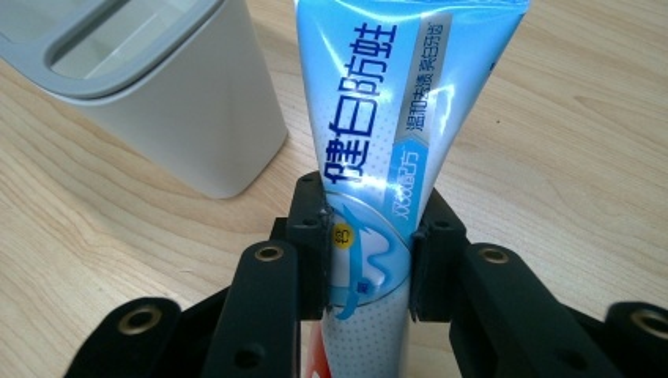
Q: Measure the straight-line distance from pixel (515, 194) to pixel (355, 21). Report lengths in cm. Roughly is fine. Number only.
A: 16
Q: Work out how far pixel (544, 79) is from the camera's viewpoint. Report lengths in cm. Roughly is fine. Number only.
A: 22
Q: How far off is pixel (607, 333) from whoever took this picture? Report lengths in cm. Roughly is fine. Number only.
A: 6
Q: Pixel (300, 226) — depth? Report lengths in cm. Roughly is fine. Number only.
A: 8
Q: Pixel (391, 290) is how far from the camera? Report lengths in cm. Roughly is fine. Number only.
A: 9
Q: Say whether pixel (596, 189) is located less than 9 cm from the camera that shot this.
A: no
